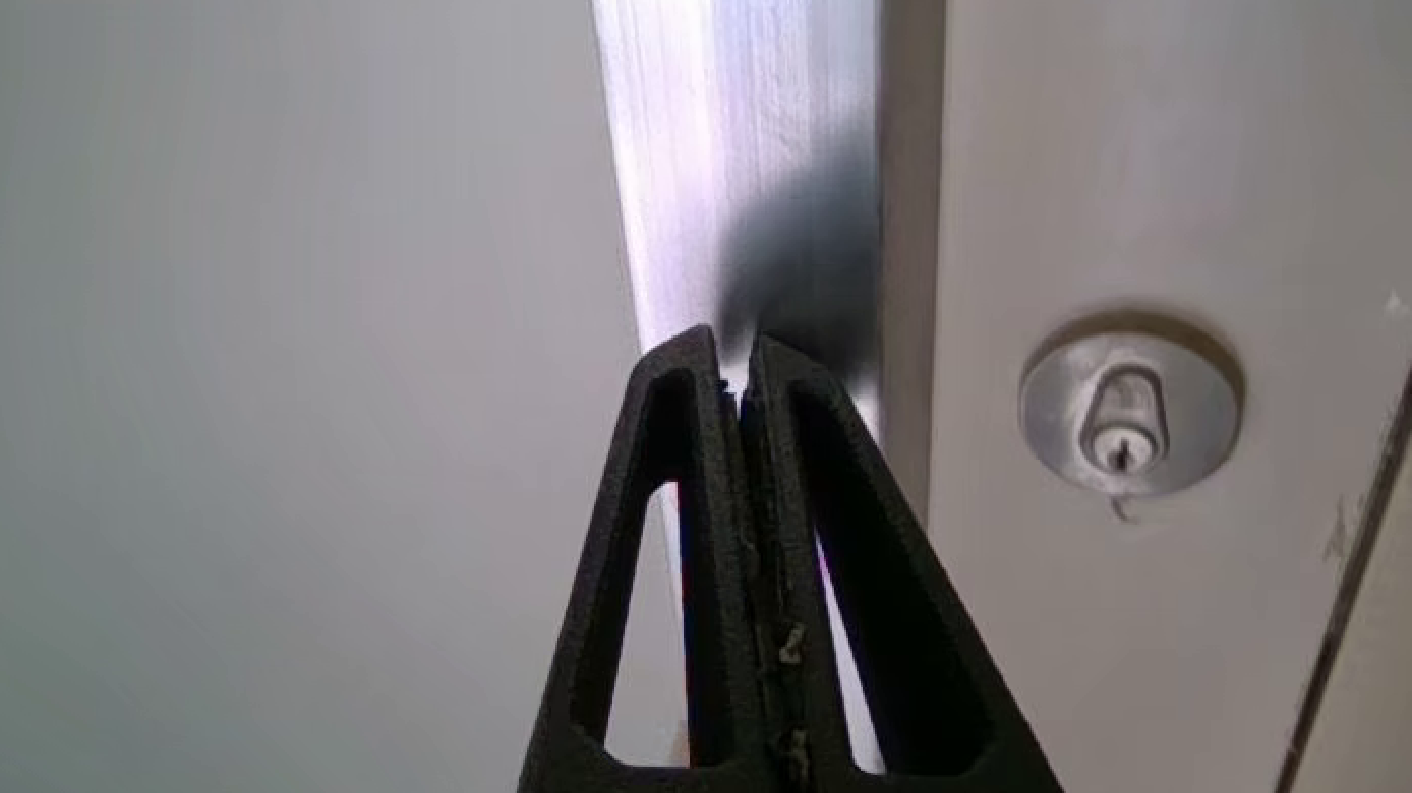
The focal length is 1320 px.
### Tell me how wide the silver lock near (x=1128, y=407) is. In cm, please. A rough figure will do. Answer in JSON.
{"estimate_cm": 5}

### Can you tell how far the silver lock near (x=1128, y=407) is from the camera? In cm, please. A rough figure will do. Answer in JSON.
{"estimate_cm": 30}

